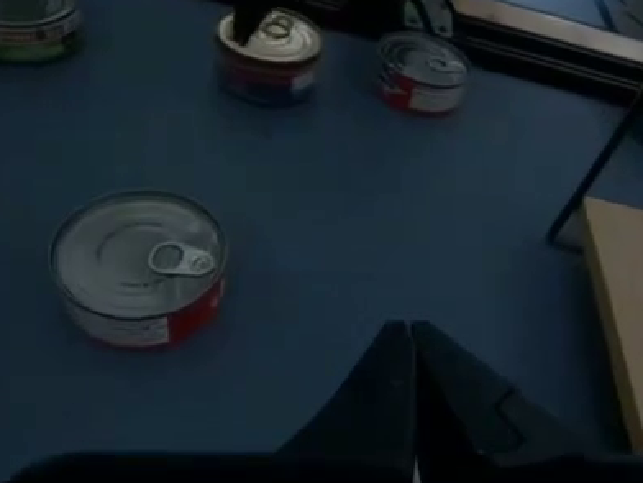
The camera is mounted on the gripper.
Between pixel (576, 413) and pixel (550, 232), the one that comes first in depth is pixel (576, 413).
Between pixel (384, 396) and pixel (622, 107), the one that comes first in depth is pixel (384, 396).
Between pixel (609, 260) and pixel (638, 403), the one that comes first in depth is pixel (638, 403).
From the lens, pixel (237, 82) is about 420 millimeters away.
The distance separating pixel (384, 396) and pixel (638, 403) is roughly 234 millimeters.
